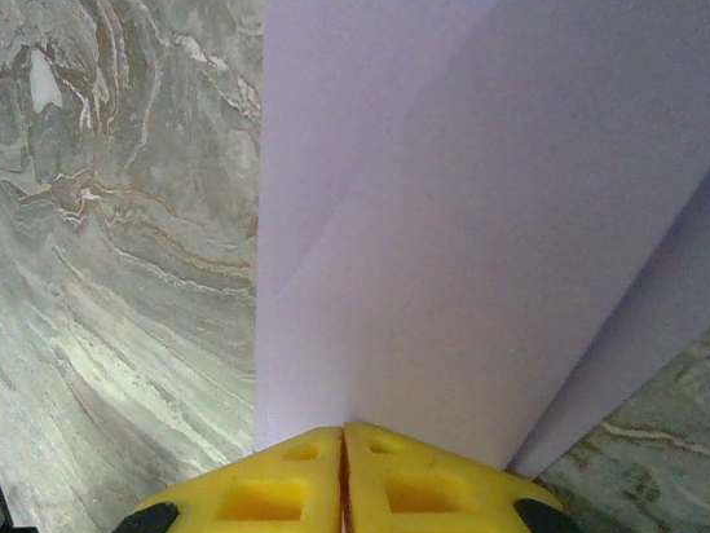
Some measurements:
Pixel (499, 109) is how far from the camera, in cm?
=> Looks like 6.4 centimeters.
Pixel (48, 27) is how far from the camera, in cm?
=> Looks like 13.5 centimeters.
Pixel (145, 21) is how far from the camera, in cm?
=> Looks like 10.7 centimeters.
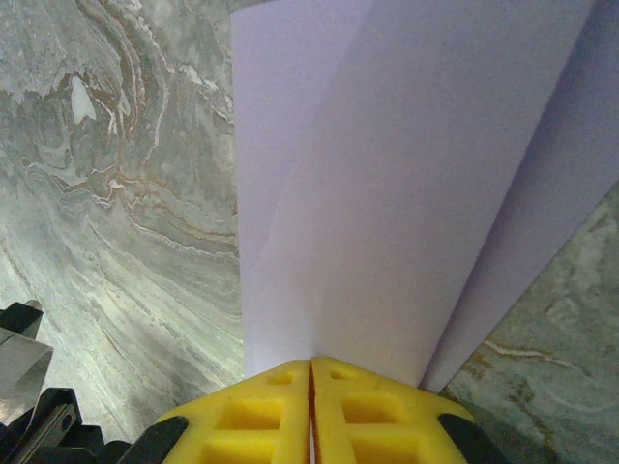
Pixel (250, 386) is how far from the camera, in cm?
=> Looks like 7.5 centimeters.
Pixel (289, 38) is how far from the camera, in cm?
=> Looks like 7.8 centimeters.
Pixel (239, 67) is how far from the camera, in cm?
=> Looks like 9.0 centimeters.
